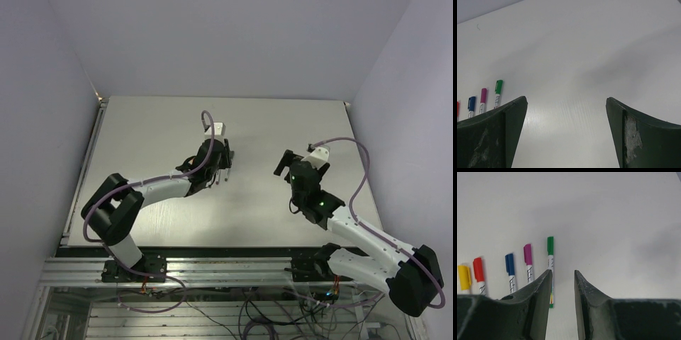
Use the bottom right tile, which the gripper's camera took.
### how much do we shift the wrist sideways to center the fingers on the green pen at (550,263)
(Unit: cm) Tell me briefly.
For the green pen at (550,263): 3.8 centimetres left.

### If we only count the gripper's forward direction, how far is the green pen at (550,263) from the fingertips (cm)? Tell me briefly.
Still 8.4 centimetres.

